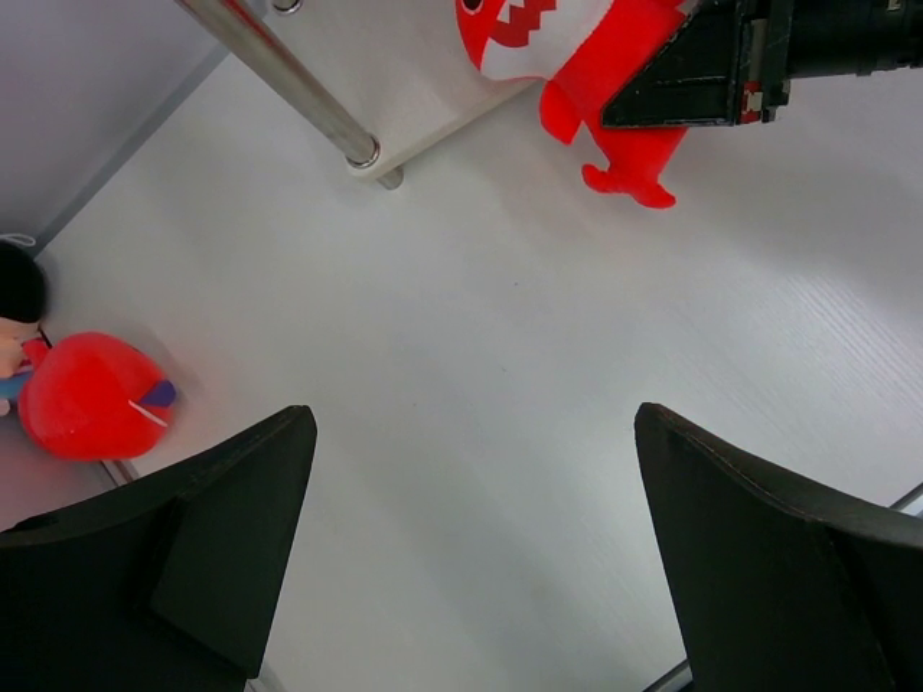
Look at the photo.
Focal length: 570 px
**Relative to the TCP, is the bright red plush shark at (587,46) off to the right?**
yes

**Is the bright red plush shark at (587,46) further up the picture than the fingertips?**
yes

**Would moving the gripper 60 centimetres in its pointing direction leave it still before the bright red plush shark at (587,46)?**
no

